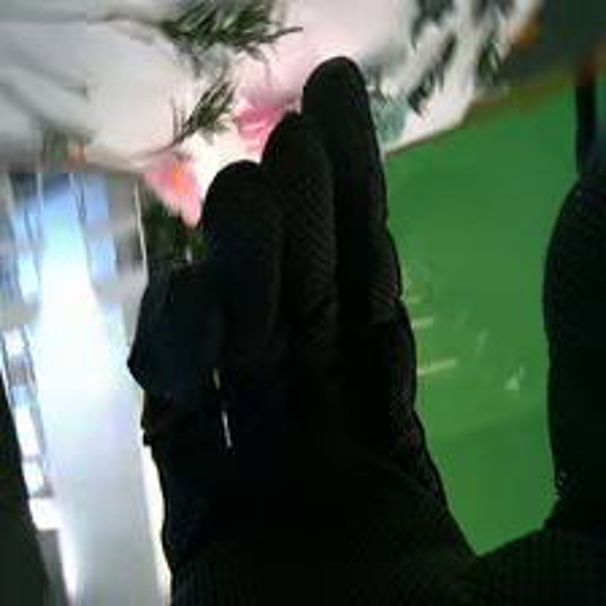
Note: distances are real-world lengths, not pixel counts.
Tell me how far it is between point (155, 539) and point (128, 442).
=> 60 centimeters
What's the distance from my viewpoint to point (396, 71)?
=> 22 centimeters
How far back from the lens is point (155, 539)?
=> 296 centimeters
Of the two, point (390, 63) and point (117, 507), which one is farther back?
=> Point (117, 507)
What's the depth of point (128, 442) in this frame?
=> 294 centimeters
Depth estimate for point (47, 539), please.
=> 307 centimeters
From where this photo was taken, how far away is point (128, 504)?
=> 297 centimeters
